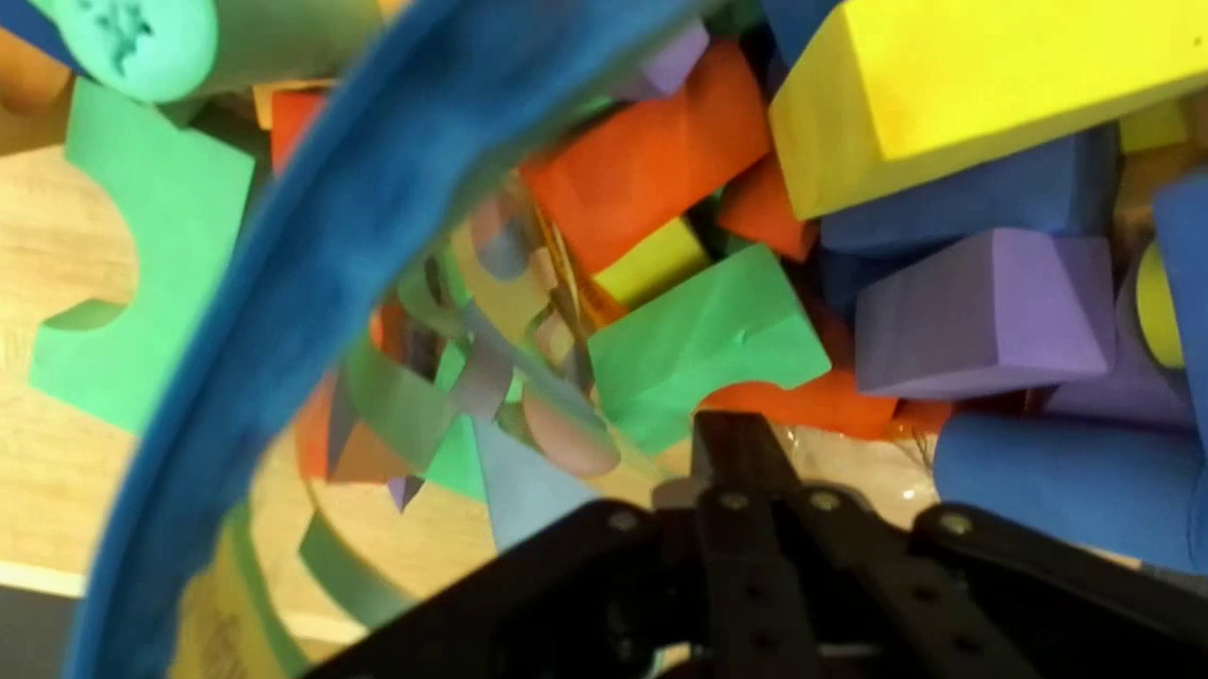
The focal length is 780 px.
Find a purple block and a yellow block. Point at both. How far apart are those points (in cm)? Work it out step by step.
Purple block: pixel (988, 321), depth ≈ 21.1 cm
Yellow block: pixel (667, 257), depth ≈ 28.0 cm
Gap across the image ≈ 8.6 cm
Depth gap = 28.0 - 21.1 = 6.9 cm
Total distance = √(gap across the image² + depth gap²) = √(8.6² + 6.9²) = 11.0 cm
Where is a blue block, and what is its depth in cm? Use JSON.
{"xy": [1044, 189], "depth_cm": 21.0}
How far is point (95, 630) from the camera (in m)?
0.102
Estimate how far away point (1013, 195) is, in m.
0.215
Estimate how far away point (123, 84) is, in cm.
18.6
